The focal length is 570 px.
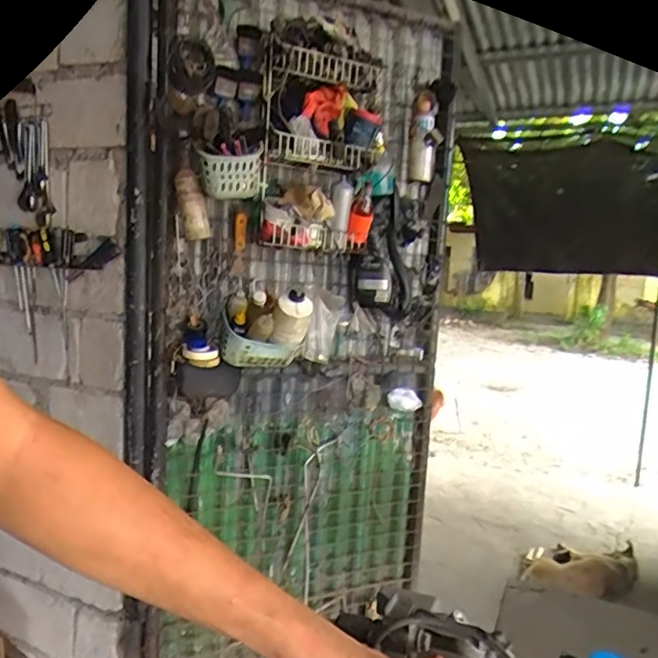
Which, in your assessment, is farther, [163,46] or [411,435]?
[411,435]

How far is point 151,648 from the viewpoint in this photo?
152.5 centimetres

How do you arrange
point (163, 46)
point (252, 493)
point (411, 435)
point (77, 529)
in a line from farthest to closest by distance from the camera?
point (411, 435), point (252, 493), point (163, 46), point (77, 529)

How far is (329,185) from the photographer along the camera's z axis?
156.1 cm

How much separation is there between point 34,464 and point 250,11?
4.516ft

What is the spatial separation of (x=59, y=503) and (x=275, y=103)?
118.5 centimetres

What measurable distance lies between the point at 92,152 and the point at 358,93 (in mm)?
705

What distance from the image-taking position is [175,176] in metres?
1.388

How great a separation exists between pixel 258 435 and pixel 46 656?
3.037ft

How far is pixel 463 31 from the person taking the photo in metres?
2.191

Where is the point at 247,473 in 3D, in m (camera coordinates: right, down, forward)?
(-0.231, 0.409, 1.611)

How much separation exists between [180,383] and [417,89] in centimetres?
105.2

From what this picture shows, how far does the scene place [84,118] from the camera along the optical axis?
1456 mm

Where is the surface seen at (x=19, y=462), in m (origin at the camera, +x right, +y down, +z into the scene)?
(-0.209, 0.090, 0.384)

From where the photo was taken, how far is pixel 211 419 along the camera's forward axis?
1.528 metres

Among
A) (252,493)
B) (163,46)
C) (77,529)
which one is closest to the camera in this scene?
(77,529)

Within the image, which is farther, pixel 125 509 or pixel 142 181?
pixel 142 181

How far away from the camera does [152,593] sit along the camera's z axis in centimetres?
39.0

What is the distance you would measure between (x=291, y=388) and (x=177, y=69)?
0.873 m

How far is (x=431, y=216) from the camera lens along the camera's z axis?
1.768m

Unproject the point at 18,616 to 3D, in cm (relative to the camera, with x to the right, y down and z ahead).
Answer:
(-93.8, 86.7, 172.2)

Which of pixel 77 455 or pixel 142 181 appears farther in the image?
pixel 142 181

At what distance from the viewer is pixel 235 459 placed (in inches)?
62.78
